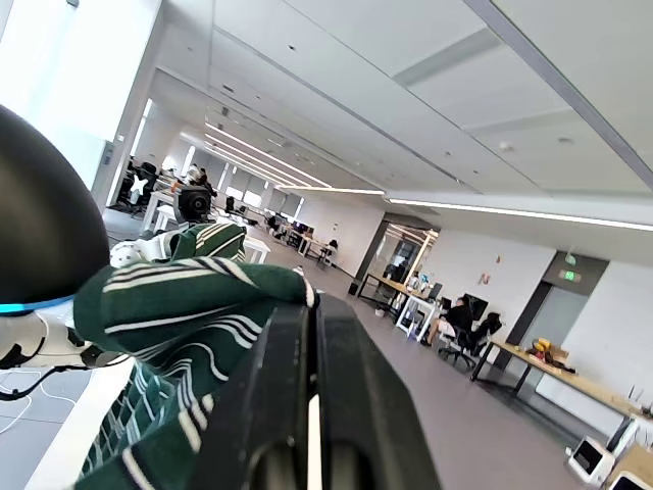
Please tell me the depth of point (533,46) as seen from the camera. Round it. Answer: roughly 1.80 meters
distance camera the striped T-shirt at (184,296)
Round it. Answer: roughly 0.11 meters
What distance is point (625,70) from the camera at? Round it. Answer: roughly 1.70 meters
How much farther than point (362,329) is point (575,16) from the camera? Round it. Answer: roughly 1.48 meters
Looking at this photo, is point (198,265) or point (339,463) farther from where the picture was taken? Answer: point (198,265)
